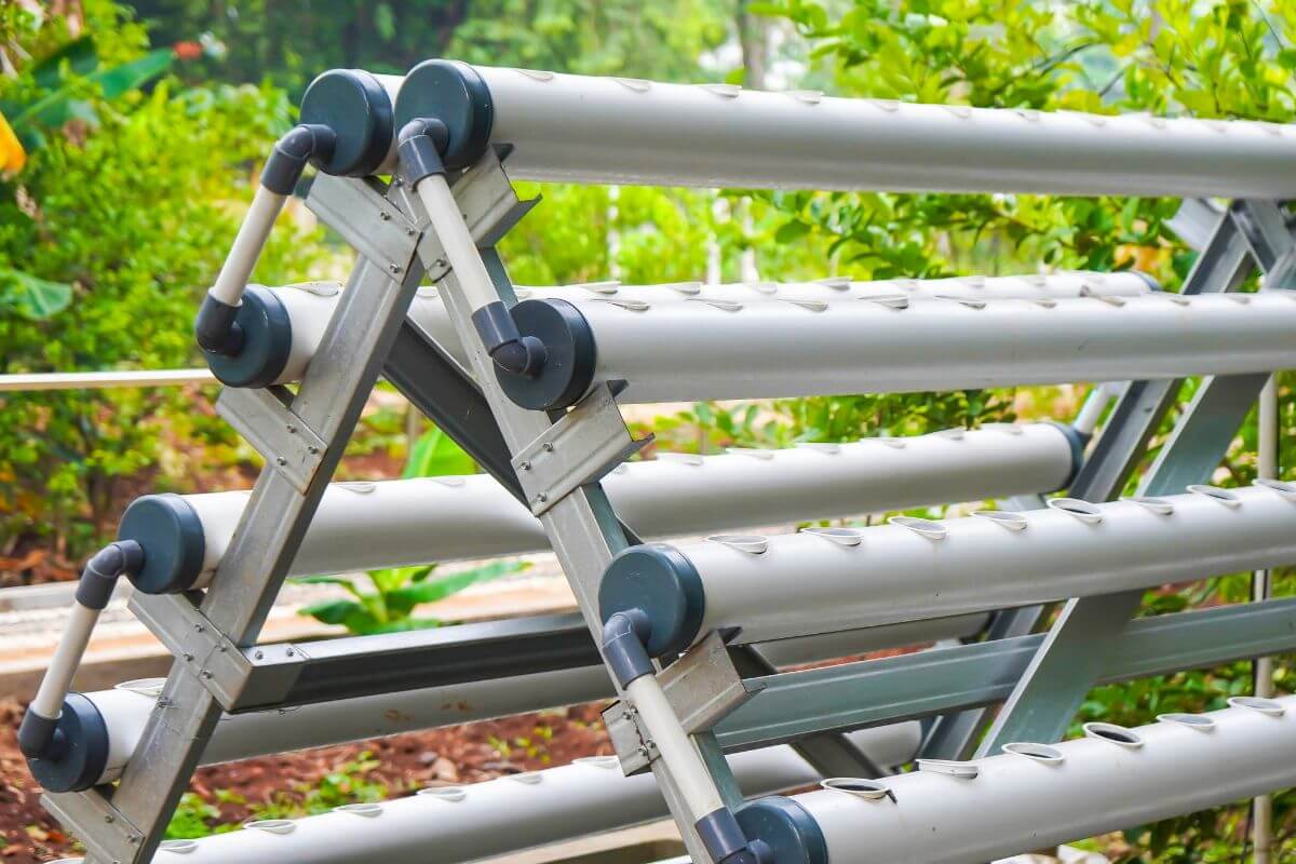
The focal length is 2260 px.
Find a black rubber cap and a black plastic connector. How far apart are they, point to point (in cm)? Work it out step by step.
Black rubber cap: pixel (656, 595), depth ~ 192.7 cm
Black plastic connector: pixel (628, 645), depth ~ 190.4 cm
Difference in the image plane ~ 4.7 cm
Depth difference = 192.7 - 190.4 = 2.3 cm
Straight-line distance = sqrt(difference in the image plane**2 + depth difference**2) = sqrt(4.7**2 + 2.3**2) = 5.2 cm
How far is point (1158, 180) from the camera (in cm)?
259.3
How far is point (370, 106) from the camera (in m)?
2.117
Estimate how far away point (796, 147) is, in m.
2.300
